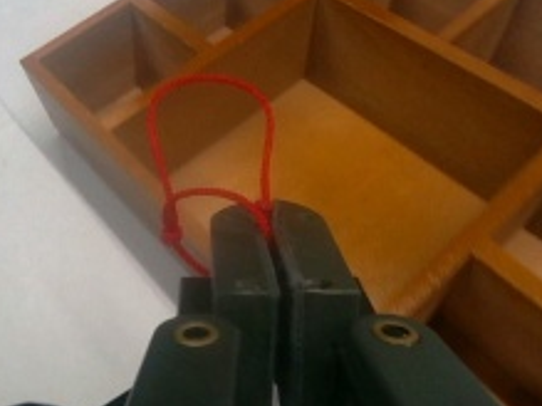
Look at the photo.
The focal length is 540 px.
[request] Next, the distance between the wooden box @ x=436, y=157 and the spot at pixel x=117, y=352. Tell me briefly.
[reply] Somewhere around 6.4 inches.
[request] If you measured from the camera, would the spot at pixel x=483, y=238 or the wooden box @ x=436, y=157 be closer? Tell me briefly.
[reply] Should be the spot at pixel x=483, y=238.
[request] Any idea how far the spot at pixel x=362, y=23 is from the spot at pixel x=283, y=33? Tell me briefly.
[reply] 1.4 inches
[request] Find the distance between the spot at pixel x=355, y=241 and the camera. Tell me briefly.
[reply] 9.2 inches or so.
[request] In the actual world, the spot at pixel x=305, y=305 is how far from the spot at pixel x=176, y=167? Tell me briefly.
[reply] About 7.5 inches.
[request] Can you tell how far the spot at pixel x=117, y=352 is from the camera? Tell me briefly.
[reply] Approximately 8.3 inches.
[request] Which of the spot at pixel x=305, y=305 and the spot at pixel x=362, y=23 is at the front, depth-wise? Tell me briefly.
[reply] The spot at pixel x=305, y=305 is closest.
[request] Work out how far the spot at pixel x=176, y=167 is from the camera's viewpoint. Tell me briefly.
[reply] It's roughly 10.1 inches from the lens.
